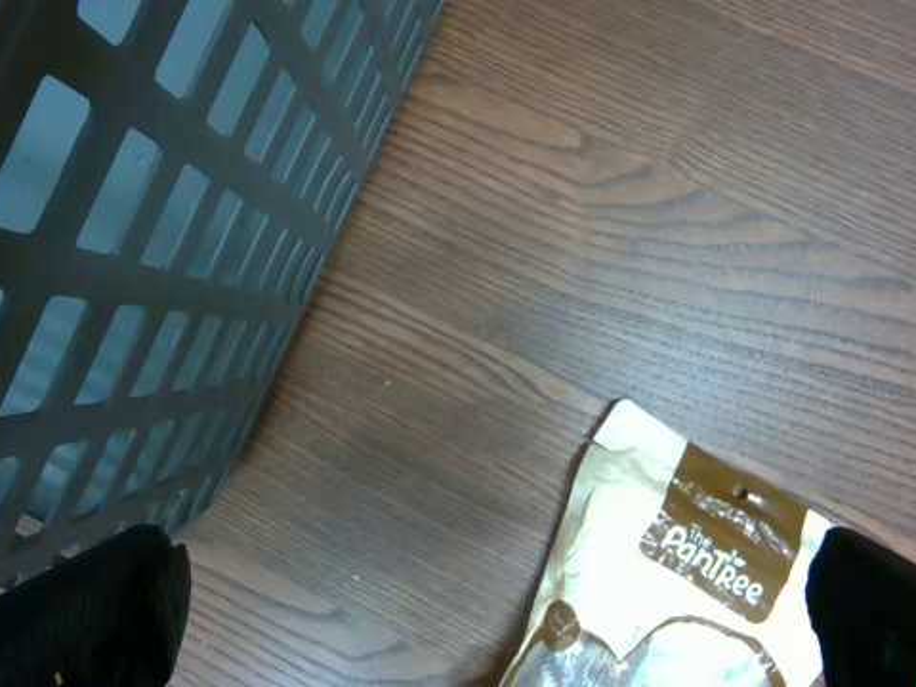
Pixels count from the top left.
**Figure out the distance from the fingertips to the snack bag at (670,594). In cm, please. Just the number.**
24.4

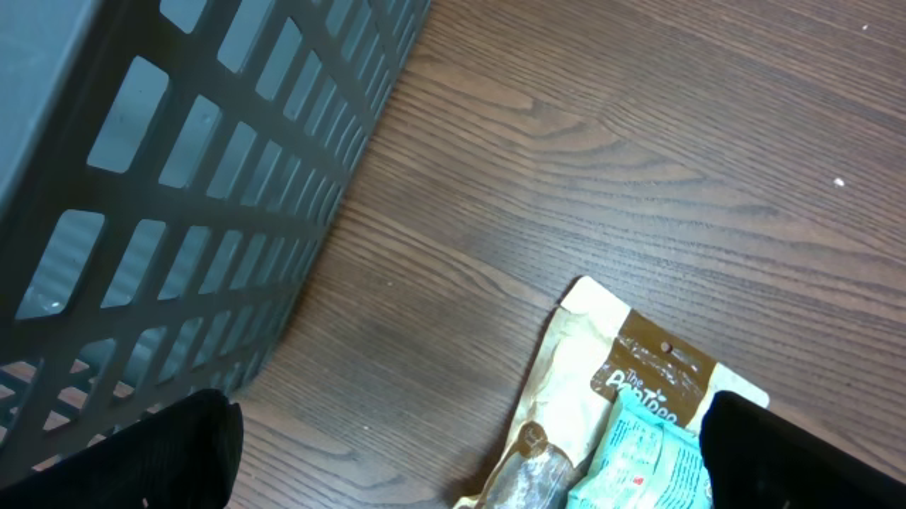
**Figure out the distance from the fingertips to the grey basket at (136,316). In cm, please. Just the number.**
11.7

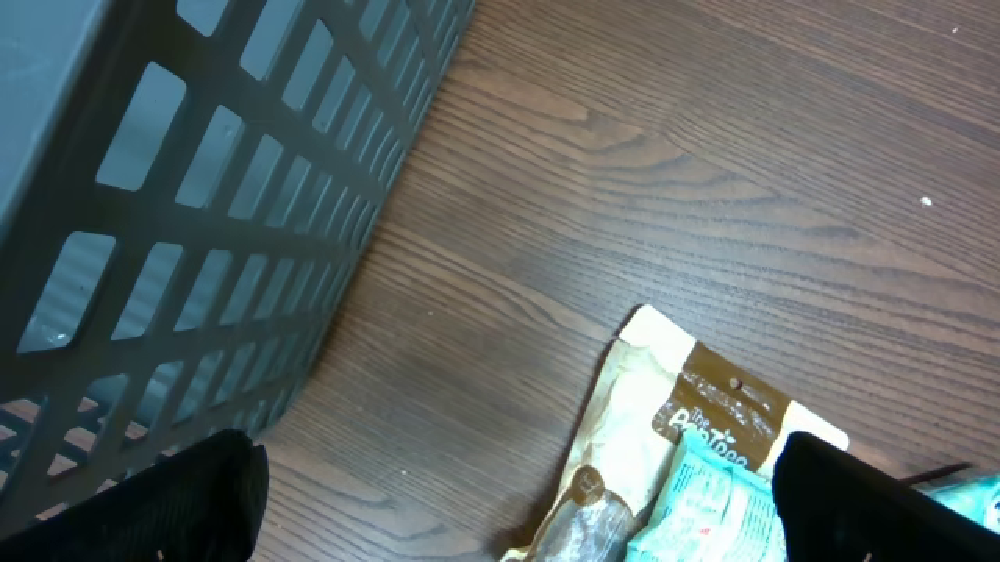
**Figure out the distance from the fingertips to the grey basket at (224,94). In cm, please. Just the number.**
11.2

